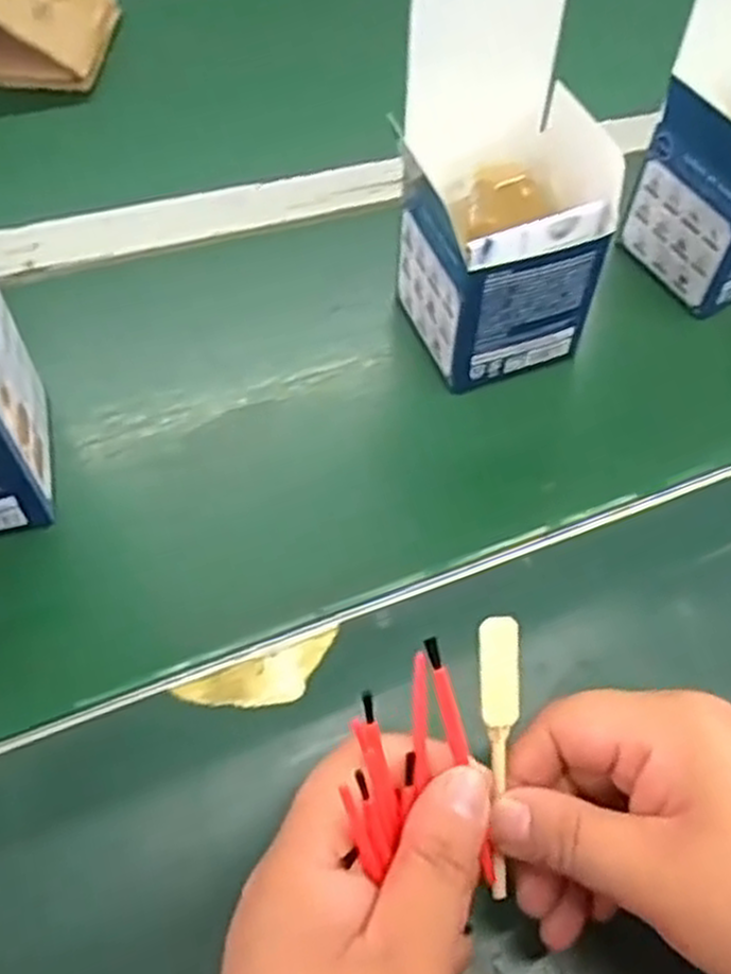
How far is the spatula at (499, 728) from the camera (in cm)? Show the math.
Endpoints: (499, 616), (499, 901)
True span ≈ 9.5 cm
Apparent span = 901 - 616 = 285 px
Focal length ≈ 830 px
Depth = focal length · true span / apparent span = 830 · 9.5 / 285 = 27.7 cm
